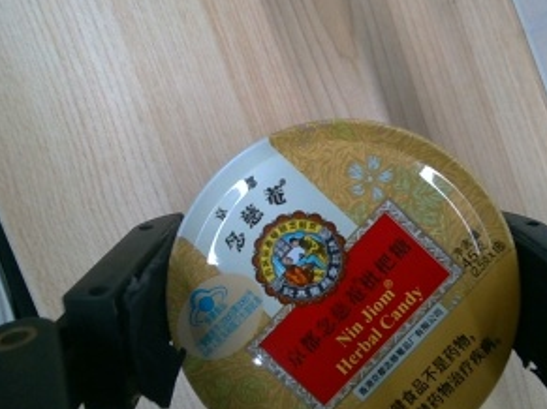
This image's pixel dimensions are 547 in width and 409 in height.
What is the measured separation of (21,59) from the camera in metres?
0.132

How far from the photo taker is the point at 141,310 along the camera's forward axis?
0.071m

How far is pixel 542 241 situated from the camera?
7.6cm

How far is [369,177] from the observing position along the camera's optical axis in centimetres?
7.4

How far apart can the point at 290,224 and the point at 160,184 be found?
0.068 metres

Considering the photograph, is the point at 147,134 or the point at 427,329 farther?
the point at 147,134

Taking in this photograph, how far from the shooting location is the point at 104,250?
13.1 centimetres

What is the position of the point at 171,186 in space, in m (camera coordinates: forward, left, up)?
(0.130, 0.032, 0.006)

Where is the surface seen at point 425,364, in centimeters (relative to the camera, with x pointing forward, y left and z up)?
(7.4, -2.9, -3.0)

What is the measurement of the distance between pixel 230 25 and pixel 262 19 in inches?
0.40

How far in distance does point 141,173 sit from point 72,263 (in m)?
0.035

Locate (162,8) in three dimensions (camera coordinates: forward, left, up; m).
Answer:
(0.131, 0.035, 0.062)

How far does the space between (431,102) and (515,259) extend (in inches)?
2.77

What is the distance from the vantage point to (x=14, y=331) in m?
0.065

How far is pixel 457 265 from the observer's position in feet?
0.241

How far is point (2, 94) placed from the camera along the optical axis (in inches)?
5.18

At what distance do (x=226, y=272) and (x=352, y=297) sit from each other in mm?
24

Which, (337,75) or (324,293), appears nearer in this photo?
(324,293)

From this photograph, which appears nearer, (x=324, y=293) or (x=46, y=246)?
(x=324, y=293)

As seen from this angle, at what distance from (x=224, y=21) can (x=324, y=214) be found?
0.281ft

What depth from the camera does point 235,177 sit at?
0.077 meters
